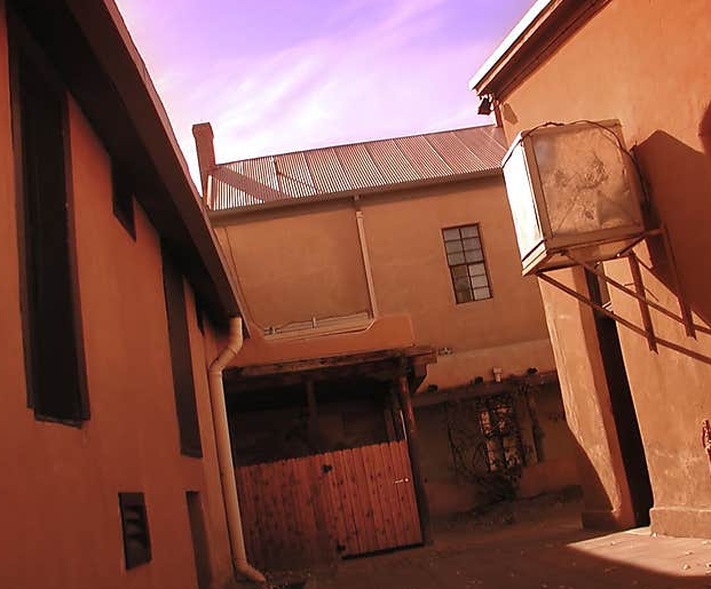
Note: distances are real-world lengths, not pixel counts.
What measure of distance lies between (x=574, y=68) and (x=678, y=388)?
3.52 meters

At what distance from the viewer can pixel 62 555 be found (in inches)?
189

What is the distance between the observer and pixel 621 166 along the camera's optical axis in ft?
27.5

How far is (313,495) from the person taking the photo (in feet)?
46.4

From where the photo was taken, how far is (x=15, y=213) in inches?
199

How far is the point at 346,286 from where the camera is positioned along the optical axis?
20.9 metres

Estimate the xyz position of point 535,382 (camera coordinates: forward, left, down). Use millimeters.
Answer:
(19725, -3822, 1874)

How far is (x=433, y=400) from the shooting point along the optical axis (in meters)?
19.5

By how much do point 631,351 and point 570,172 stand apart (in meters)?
2.24

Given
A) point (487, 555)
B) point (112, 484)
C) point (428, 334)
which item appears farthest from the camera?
point (428, 334)

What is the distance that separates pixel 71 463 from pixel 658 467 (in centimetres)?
628

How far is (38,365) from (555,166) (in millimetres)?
4899

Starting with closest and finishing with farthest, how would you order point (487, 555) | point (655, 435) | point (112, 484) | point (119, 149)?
point (112, 484) < point (119, 149) < point (655, 435) < point (487, 555)

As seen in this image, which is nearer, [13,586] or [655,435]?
[13,586]

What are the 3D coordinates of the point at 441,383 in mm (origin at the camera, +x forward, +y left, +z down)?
(19792, -1824, 1897)

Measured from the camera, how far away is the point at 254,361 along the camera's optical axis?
49.6 feet

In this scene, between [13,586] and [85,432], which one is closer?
[13,586]

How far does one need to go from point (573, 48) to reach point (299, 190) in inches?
501

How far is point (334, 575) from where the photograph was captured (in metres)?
11.7

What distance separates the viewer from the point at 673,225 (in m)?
8.19

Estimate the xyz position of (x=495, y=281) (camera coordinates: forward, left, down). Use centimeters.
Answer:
(2131, -319, -29)

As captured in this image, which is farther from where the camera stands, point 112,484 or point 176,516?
point 176,516

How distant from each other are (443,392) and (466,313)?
2.26 metres
